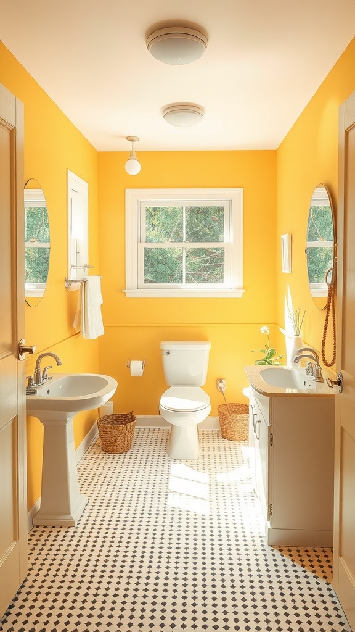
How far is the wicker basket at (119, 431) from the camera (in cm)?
372.5
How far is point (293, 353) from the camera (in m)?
2.98
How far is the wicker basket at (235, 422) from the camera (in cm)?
397.9
